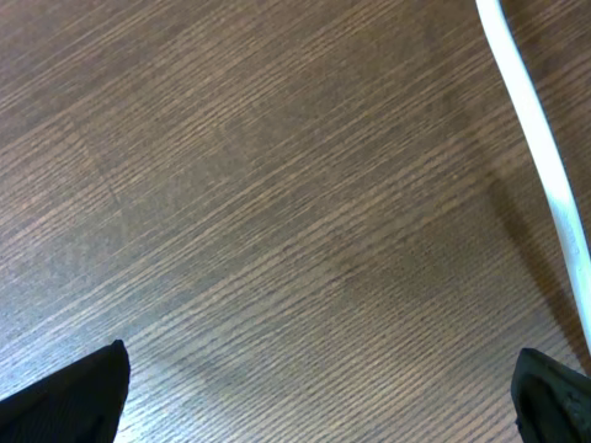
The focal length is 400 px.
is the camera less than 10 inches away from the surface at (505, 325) yes
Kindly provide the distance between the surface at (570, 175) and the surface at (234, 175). 5.5 inches
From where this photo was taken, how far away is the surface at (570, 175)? 5.9 inches
